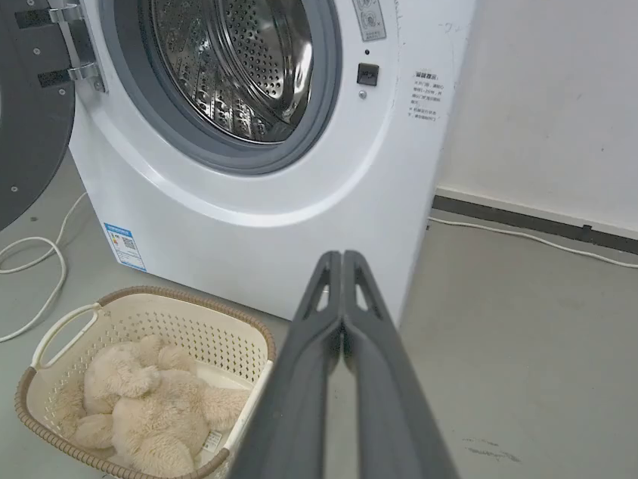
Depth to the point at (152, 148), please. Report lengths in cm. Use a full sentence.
In this image, the depth of the point at (152, 148) is roughly 58.9 centimetres.
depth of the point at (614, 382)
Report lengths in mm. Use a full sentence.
Seen from the camera, the point at (614, 382) lies at a depth of 629 millimetres.
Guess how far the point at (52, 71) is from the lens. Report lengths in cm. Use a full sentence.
From where the picture was taken, the point at (52, 71) is about 49.3 centimetres away.
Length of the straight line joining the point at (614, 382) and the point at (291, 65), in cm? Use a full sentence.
In the real scene, the point at (614, 382) and the point at (291, 65) are separated by 88.2 centimetres, point to point.
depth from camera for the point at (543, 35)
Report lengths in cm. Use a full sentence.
The camera sees the point at (543, 35) at a depth of 71.6 centimetres.
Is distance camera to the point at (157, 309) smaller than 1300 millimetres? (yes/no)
Yes
